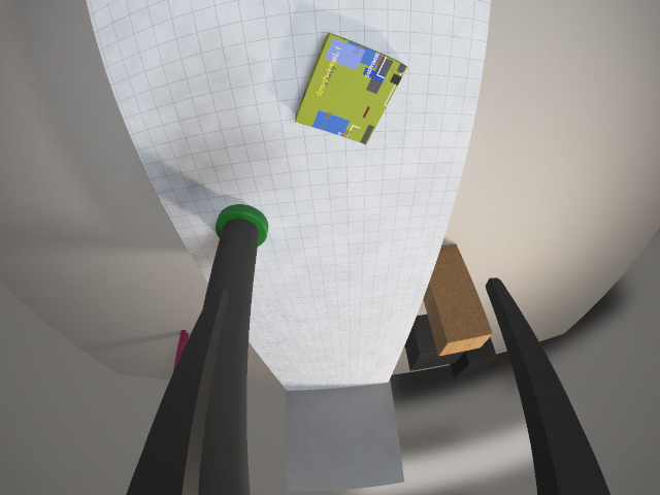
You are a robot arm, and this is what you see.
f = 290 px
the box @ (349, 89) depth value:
29.6 cm.
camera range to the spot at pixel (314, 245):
52.7 cm.
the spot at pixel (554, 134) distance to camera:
128.3 cm.
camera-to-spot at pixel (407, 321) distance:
78.7 cm.
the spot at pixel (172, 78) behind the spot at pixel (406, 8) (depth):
4.0 cm.
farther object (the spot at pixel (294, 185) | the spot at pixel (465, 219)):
The spot at pixel (465, 219).
